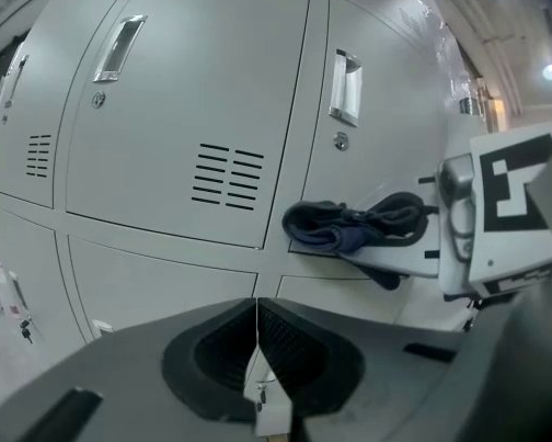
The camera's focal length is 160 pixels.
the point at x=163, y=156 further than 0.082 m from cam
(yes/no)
yes
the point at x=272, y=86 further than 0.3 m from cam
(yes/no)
no
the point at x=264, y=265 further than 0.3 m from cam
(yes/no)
no
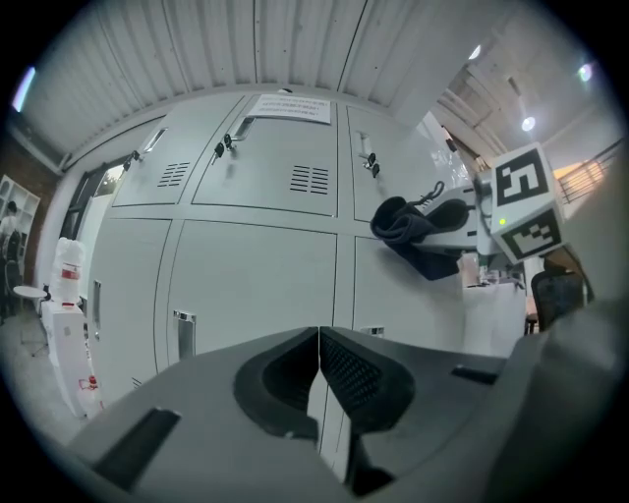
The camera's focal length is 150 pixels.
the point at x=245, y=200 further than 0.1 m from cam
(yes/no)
yes
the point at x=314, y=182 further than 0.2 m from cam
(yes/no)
yes
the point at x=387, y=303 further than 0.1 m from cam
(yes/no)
yes
